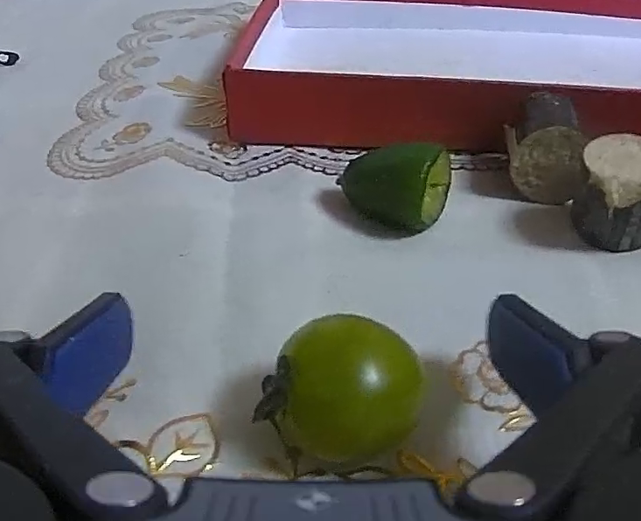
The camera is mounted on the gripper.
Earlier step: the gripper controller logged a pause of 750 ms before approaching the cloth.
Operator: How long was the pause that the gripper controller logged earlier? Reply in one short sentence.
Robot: The logged pause was 750 ms.
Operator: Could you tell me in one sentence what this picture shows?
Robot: A gripper with blue-padded jaws is positioned around a round green tomato on a patterned white cloth, with cut pieces of vegetable and an open box farther back.
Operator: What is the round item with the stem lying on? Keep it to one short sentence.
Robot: It is lying on a white cloth with a decorative pattern.
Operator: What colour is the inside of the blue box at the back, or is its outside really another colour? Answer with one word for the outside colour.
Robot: Red
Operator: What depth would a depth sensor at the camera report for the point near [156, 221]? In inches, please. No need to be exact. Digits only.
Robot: 9
